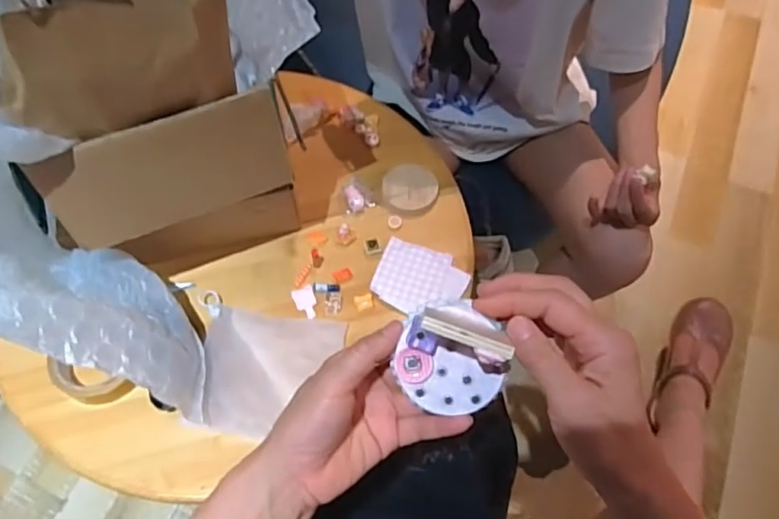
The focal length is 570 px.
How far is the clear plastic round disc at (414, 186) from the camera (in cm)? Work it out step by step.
Edges: (381, 189), (439, 189)
True span ≈ 7.3 cm
Apparent span = 439 - 381 = 58 px
Distance = focal length · true span / apparent span = 570 · 7.3 / 58 = 71.7 cm
